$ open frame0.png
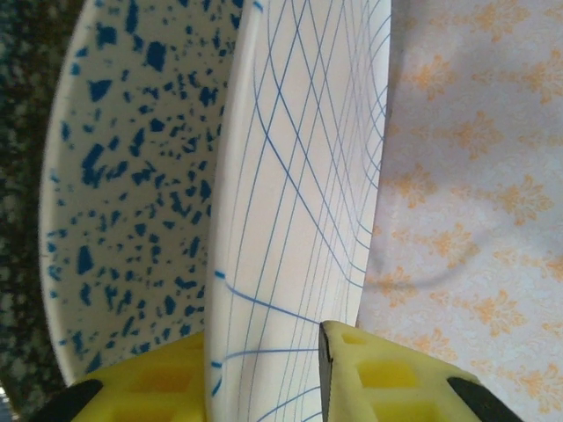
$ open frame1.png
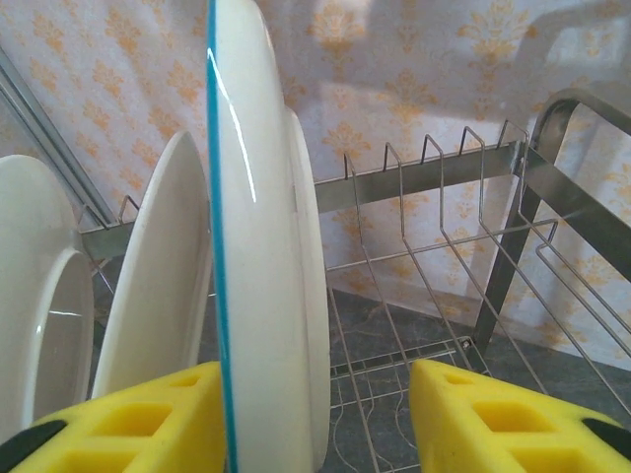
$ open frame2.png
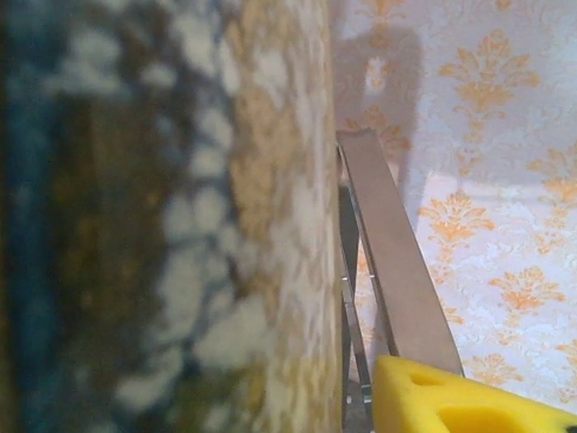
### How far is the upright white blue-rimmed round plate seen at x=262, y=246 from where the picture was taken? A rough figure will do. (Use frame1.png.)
0.07 m

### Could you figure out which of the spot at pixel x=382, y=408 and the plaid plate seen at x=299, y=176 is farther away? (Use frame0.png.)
the plaid plate seen at x=299, y=176

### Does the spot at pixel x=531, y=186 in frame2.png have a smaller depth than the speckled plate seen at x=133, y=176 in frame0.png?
no

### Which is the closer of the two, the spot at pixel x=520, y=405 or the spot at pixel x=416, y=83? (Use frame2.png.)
the spot at pixel x=520, y=405

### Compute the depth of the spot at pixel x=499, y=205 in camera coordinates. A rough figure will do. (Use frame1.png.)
0.42 m

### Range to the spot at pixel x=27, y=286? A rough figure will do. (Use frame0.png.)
0.07 m

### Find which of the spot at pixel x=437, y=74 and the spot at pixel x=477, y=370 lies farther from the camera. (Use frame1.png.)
the spot at pixel x=477, y=370

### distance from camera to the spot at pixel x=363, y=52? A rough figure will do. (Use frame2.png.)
0.32 m

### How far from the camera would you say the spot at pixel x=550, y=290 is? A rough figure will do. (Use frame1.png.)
0.46 m

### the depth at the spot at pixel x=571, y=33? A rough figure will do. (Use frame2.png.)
0.26 m

